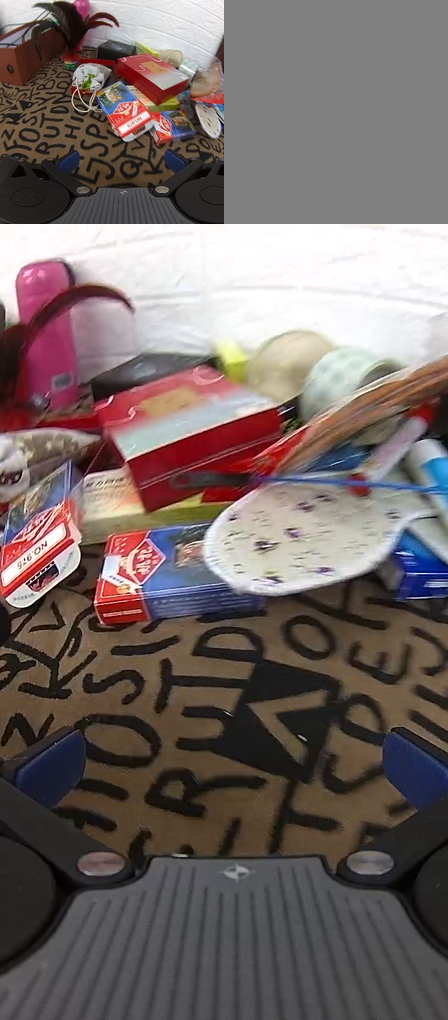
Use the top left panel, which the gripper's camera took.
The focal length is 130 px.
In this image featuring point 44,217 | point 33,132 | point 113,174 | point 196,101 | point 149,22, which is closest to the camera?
point 44,217

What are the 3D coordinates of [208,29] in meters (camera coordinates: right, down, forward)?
(0.338, -0.306, 0.322)

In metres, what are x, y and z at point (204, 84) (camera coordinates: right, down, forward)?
(0.210, -0.066, 0.251)

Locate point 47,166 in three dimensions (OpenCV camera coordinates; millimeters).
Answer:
(-46, 37, 81)

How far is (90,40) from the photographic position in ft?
1.530

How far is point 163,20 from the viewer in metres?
0.360

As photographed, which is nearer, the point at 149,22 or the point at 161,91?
the point at 161,91

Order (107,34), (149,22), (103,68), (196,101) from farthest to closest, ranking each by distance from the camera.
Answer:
(107,34), (149,22), (103,68), (196,101)

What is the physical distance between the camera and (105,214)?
0.043 m

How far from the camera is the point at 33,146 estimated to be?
0.184 metres

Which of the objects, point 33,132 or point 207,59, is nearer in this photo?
point 33,132

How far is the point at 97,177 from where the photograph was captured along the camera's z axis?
0.167 m

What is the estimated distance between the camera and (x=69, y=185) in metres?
0.063

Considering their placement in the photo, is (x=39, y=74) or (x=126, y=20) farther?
(x=126, y=20)

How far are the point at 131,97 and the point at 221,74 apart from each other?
251 mm

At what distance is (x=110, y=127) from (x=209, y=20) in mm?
496

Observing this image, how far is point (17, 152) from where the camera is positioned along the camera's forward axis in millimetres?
170

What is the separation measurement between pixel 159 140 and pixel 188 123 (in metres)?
0.082

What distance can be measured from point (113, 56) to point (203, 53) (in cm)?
34.7

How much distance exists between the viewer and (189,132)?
0.218 meters

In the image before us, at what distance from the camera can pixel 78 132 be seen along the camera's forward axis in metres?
0.216

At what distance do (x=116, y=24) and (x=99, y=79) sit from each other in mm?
237

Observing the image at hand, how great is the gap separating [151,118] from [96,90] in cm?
10.5
